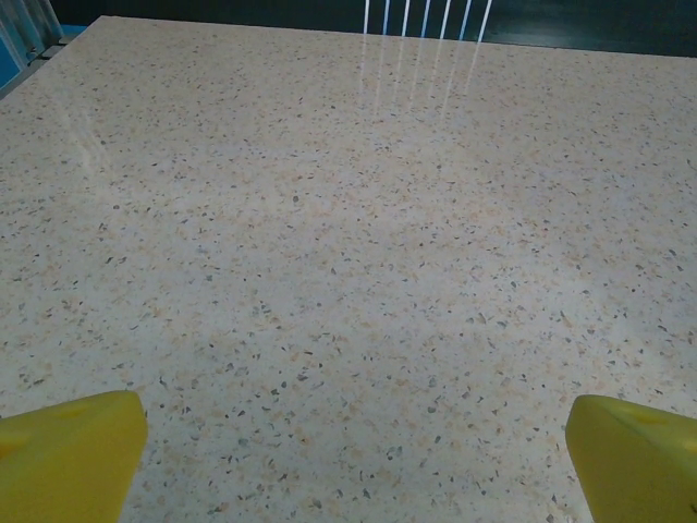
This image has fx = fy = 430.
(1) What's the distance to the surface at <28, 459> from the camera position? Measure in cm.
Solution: 6 centimetres
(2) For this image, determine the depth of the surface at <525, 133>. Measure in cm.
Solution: 30 centimetres
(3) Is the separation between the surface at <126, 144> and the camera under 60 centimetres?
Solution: Yes
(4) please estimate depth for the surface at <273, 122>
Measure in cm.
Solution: 30 centimetres
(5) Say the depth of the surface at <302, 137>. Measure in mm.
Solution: 286 millimetres
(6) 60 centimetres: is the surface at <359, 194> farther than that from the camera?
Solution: No
